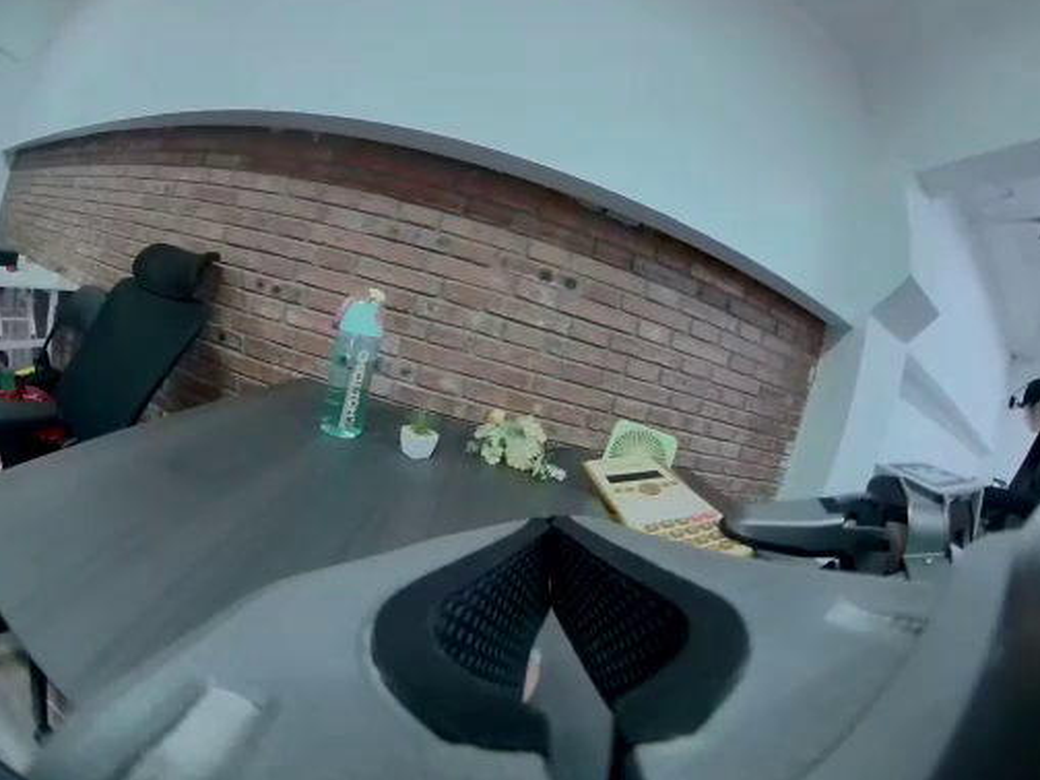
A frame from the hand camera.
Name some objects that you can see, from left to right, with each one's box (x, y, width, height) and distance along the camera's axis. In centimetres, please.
teal water bottle: [320, 289, 66, 148]; 48.6 cm
small potted plant: [400, 411, 40, 49]; 53.3 cm
white flower bunch: [466, 411, 99, 70]; 62.9 cm
green plastic fan: [603, 419, 74, 49]; 62.7 cm

